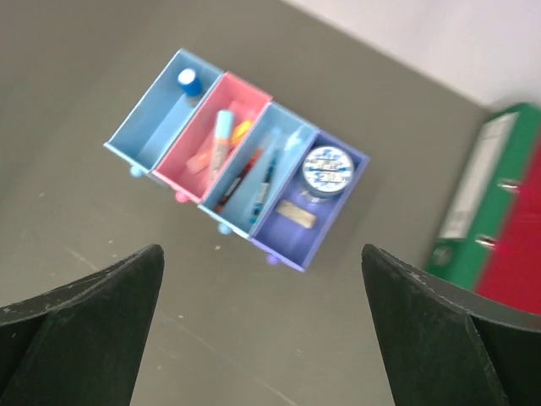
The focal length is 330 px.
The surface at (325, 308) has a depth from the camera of 0.458 metres.
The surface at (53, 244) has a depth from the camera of 0.478 metres.
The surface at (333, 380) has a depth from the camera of 0.441 metres.
